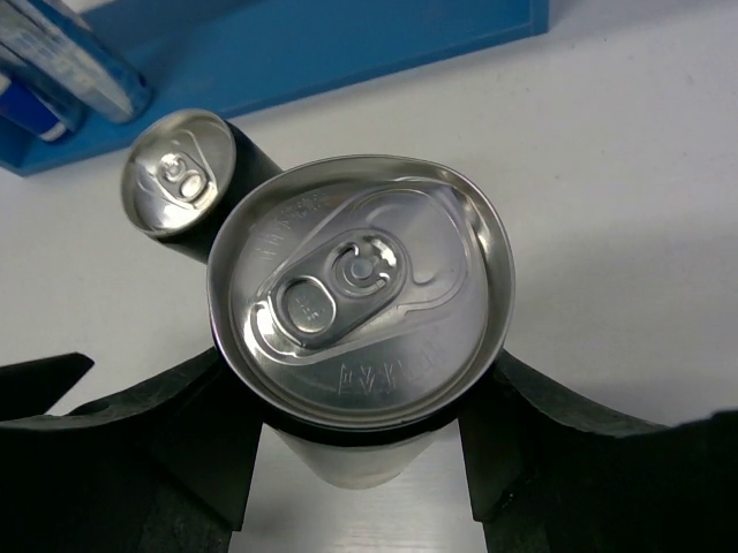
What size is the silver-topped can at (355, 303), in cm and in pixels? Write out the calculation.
Real span ≈ 5.9 cm
Edges: (259, 395), (477, 188)
Span in pixels = √((477 - 259)² + (395 - 188)²) = 301 px
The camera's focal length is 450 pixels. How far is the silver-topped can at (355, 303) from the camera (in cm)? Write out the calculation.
Depth = focal length · real span / span in pixels = 450 · 5.9 / 301 = 8.8 cm
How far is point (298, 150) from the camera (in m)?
0.35
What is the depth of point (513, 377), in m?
0.09
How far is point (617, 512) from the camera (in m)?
0.05
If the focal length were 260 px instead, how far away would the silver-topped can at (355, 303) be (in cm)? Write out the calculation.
Depth = focal length · real span / span in pixels = 260 · 5.9 / 301 = 5.1 cm
